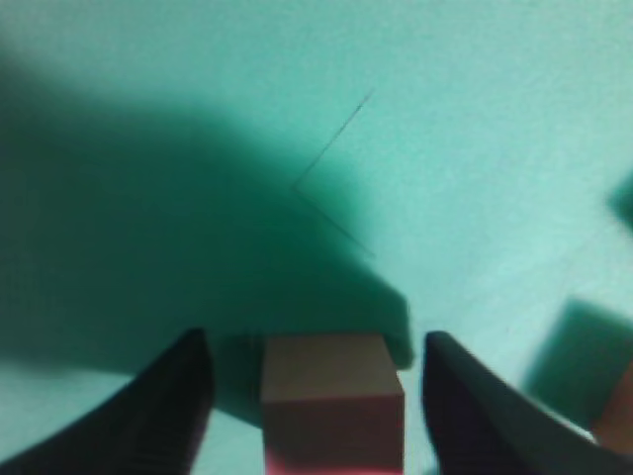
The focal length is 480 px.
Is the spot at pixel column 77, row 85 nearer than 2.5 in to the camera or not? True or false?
false
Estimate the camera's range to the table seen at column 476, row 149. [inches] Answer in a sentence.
In camera coordinates, the table seen at column 476, row 149 has a depth of 4.8 in.
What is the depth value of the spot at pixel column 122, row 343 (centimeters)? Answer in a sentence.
In this image, the depth of the spot at pixel column 122, row 343 is roughly 12.9 cm.
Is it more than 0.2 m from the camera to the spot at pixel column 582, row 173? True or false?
false
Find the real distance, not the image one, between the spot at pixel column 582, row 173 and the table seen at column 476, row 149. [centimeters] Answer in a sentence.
The segment joining the spot at pixel column 582, row 173 and the table seen at column 476, row 149 has a length of 2.8 cm.
